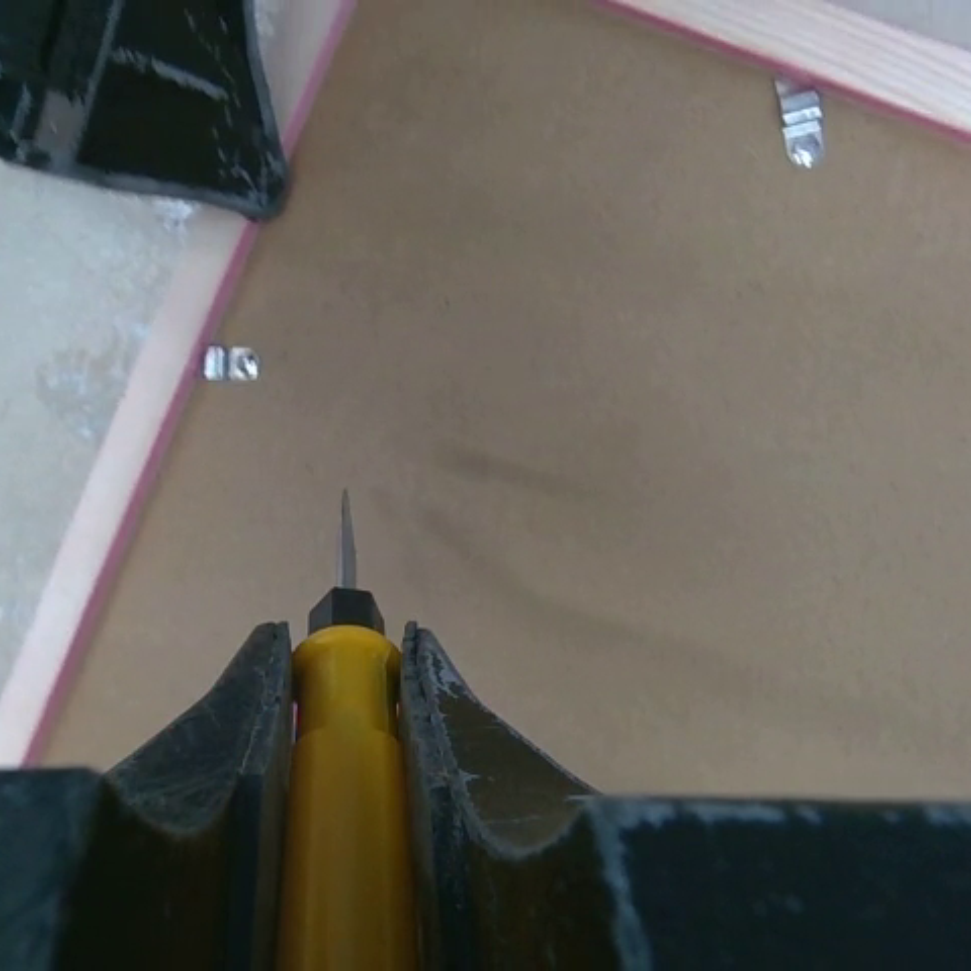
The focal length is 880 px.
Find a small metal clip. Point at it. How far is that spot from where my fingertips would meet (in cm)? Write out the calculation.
Where the fingertips would meet: at (350, 653), depth ≈ 14.8 cm
Small metal clip: at (802, 102), depth ≈ 19.3 cm
Ahead = object depth - fingertip depth = 19.3 - 14.8 = 4.5 cm
Right of the fingertips ≈ 9.9 cm
Down from the fingertips ≈ -11.4 cm
Straight-line distance = √(ahead² + right² + down²) = √(4.5² + 9.9² + (-11.4)²) = 15.8 cm
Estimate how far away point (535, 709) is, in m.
0.221
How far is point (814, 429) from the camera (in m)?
0.198
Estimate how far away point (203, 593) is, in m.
0.246
